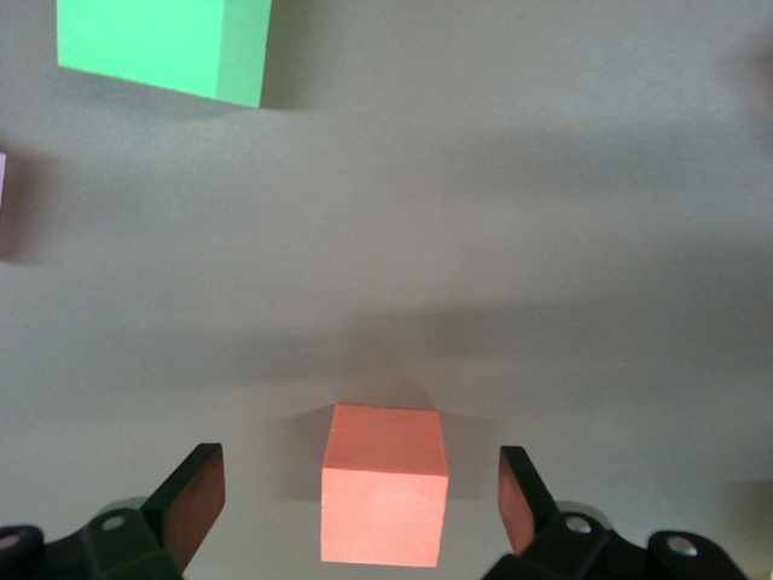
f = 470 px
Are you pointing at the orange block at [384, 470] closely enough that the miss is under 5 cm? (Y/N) Y
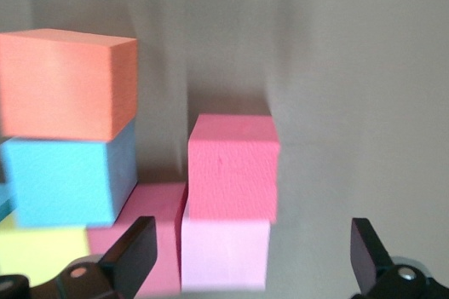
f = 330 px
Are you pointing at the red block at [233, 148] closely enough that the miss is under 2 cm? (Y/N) N
